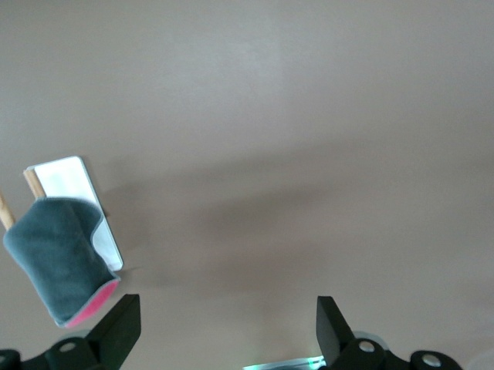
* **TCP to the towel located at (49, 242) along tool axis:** 0.304 m
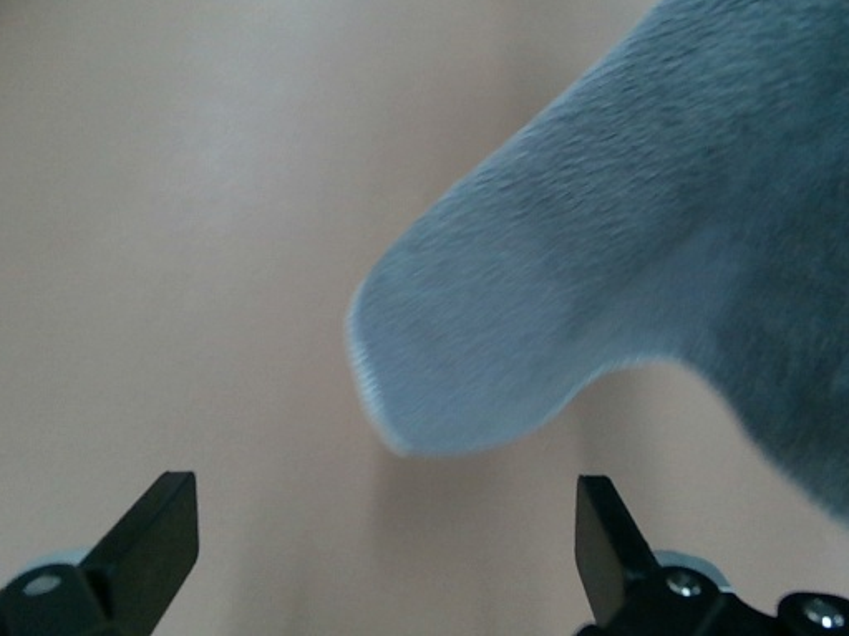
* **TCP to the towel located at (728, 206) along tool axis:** 0.044 m
